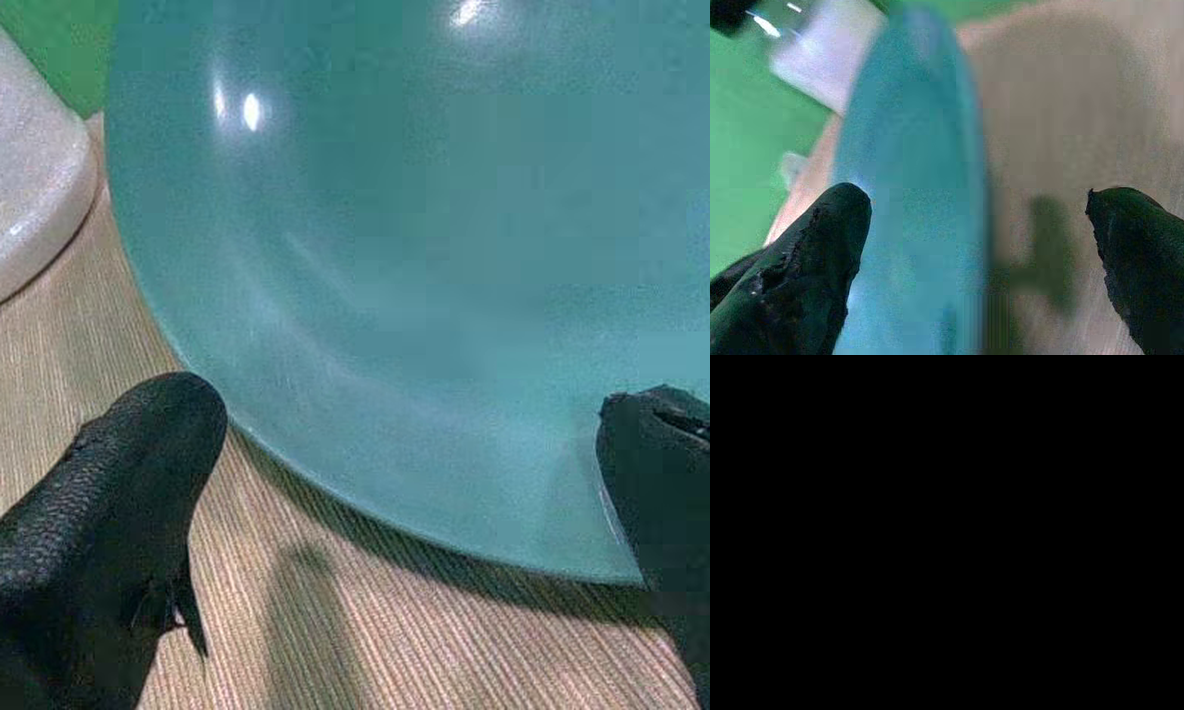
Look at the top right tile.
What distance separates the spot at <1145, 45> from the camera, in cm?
17.4 cm
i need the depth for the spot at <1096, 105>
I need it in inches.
6.9 in
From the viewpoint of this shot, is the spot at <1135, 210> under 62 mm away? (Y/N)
N
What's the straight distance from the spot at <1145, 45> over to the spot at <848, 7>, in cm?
23.1 cm
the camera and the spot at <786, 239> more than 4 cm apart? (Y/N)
Y
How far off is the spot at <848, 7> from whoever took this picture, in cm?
28.6 cm
